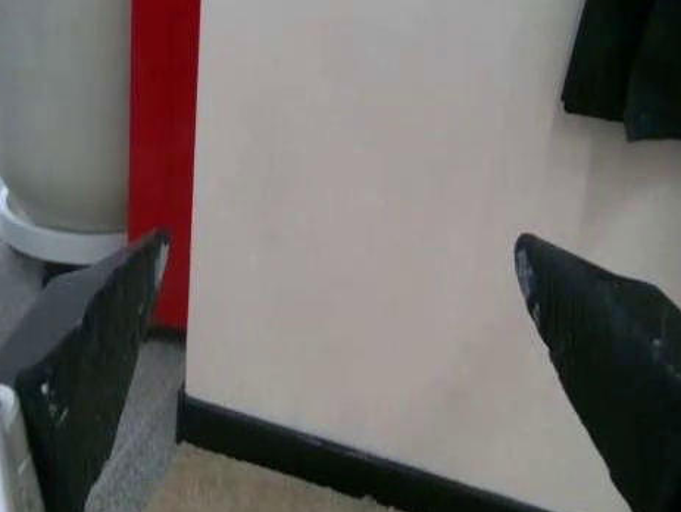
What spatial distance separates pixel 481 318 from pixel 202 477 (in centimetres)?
37.7

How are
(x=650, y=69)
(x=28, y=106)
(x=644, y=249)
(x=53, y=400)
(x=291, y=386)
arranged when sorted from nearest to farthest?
(x=53, y=400) → (x=650, y=69) → (x=644, y=249) → (x=291, y=386) → (x=28, y=106)

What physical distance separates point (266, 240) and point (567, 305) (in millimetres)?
481

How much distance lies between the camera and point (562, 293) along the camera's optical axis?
4.31 inches

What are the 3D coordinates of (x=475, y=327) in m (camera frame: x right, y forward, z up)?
(0.152, 0.555, -0.061)

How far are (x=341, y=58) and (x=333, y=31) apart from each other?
0.02m

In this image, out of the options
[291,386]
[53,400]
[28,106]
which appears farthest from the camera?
[28,106]

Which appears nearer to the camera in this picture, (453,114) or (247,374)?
(453,114)

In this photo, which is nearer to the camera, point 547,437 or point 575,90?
point 575,90

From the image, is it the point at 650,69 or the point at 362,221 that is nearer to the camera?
the point at 650,69

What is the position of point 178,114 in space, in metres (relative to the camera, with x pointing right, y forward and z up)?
(-0.239, 0.687, 0.157)

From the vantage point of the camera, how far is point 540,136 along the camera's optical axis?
496mm

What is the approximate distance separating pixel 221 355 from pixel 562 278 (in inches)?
21.82

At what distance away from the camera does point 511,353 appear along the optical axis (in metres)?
0.56

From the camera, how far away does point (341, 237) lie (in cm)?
55.4

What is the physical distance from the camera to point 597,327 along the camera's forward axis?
9.9cm

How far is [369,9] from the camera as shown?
48.9cm

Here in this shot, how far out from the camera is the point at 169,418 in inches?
26.91

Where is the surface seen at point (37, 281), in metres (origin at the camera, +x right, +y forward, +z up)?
(-0.600, 0.898, -0.038)

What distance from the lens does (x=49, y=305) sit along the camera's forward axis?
9.0 centimetres

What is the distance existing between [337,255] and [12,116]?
628 mm

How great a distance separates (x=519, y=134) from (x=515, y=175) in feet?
0.10

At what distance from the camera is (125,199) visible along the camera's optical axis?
2.788 ft
